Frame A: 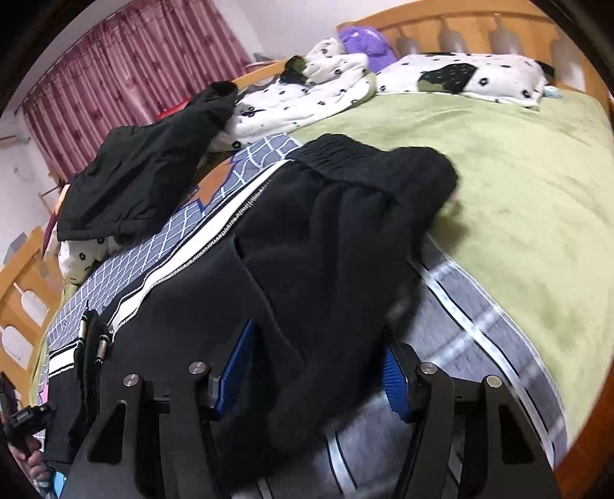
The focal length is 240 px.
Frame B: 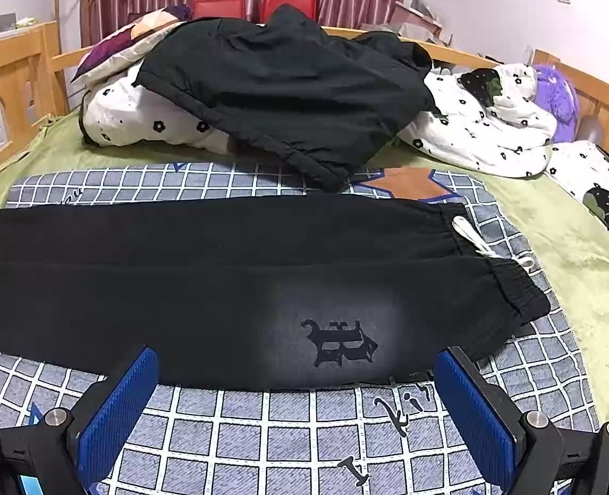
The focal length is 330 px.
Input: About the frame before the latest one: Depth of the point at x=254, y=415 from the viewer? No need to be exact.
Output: Approximately 9 cm.
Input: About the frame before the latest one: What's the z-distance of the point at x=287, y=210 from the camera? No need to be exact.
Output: Approximately 15 cm.
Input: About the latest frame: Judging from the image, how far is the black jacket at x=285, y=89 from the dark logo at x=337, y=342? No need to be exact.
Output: Approximately 43 cm.
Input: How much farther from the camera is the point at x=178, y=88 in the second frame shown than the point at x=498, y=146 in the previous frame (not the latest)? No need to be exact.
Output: 33 cm.
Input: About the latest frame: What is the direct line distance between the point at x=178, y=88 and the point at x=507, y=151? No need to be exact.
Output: Approximately 84 cm.
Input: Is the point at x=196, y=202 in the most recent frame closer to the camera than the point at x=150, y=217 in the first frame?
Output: No.
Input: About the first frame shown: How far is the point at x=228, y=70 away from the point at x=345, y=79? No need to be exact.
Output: Approximately 188 cm.
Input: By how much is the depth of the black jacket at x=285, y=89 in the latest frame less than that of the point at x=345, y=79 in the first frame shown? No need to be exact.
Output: 12 cm.
